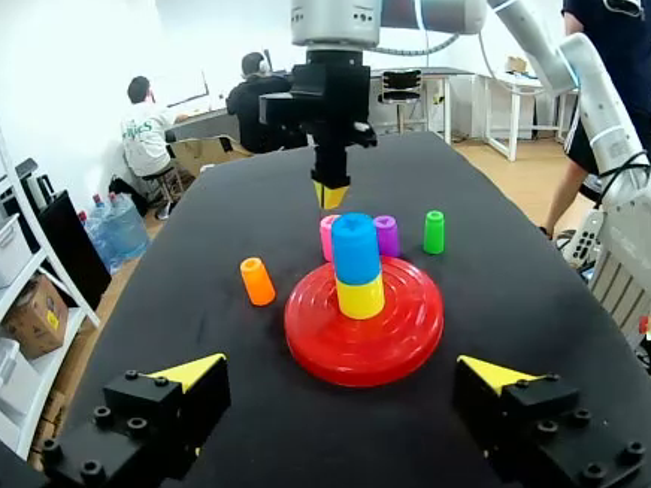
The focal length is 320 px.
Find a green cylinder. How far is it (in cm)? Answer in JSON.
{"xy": [433, 220], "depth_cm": 38.6}
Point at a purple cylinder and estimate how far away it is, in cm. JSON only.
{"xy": [387, 230], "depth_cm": 38.6}
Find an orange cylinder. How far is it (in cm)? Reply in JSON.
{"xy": [260, 290], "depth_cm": 36.6}
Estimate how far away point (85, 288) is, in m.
1.36
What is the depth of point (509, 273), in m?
0.36
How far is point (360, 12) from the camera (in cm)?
24.2
